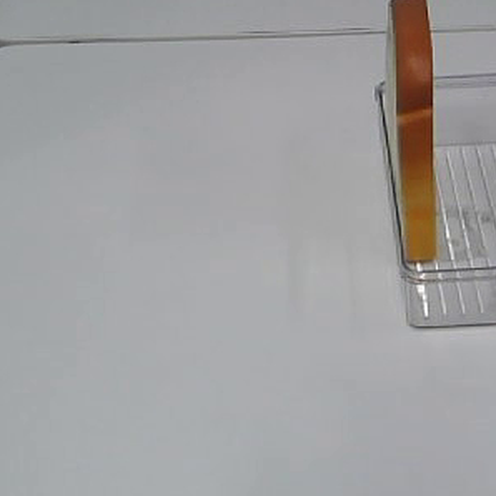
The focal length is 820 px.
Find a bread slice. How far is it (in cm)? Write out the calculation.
Pixel: (406, 105)
Edge pixels: (389, 128), (432, 127)
Span in pixels = sqrt((432 - 389)^2 + (128 - 127)^2) = 43 px
Physical span: about 2.5 cm
Distance from the camera = focal length * physical span / span in pixels = 820 * 2.5 / 43 = 47.7 cm
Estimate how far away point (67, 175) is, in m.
0.579
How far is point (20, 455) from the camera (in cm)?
42.6
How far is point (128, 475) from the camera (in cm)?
41.8
